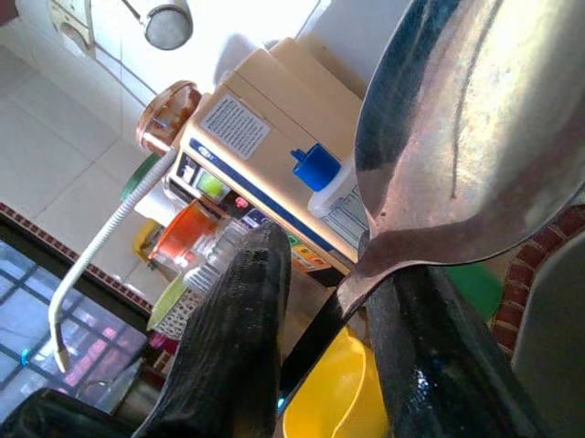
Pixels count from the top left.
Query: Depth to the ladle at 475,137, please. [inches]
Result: roughly 3.4 inches
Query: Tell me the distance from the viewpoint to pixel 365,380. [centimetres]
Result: roughly 28.7 centimetres
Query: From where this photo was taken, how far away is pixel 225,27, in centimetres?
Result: roughly 46.3 centimetres
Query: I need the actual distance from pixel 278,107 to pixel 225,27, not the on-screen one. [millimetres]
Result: roughly 205 millimetres
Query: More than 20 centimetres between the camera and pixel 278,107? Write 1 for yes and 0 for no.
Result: 1
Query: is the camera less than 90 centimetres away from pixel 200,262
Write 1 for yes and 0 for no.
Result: 1
